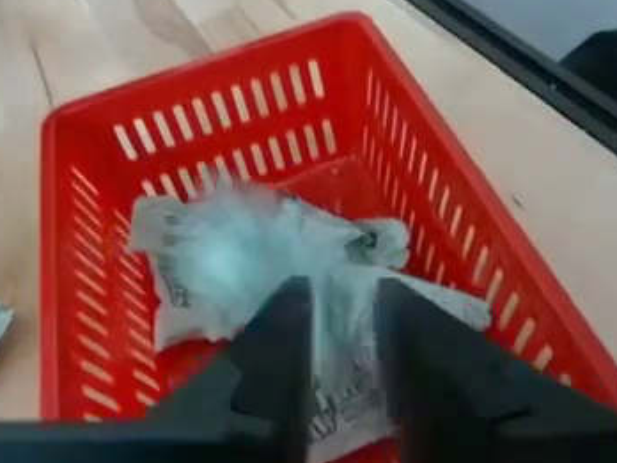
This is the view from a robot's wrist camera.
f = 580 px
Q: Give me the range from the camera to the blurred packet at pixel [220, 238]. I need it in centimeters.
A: 18.4
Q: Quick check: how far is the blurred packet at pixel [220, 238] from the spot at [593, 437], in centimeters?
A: 15.1
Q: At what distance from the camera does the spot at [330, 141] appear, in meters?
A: 0.217
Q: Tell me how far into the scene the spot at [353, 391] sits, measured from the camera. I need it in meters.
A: 0.159
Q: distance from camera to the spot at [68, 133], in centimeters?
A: 18.3
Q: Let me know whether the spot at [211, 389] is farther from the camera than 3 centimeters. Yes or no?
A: yes
